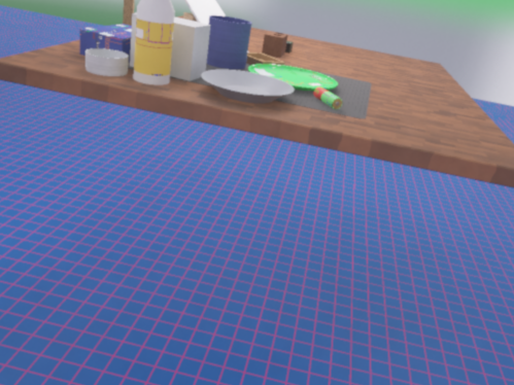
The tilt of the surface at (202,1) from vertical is 64 degrees.
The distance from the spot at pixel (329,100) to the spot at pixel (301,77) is 208 millimetres.
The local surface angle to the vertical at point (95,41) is 0 degrees.
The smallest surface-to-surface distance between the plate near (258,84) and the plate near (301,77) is 17 millimetres.
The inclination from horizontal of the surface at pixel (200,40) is 90 degrees.
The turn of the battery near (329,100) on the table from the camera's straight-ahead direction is 26 degrees.
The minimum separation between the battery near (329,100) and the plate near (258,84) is 57 millimetres.
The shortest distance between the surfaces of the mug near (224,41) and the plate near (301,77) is 22 millimetres.
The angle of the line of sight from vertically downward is 65 degrees.
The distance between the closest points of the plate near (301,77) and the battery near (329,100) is 19 millimetres.
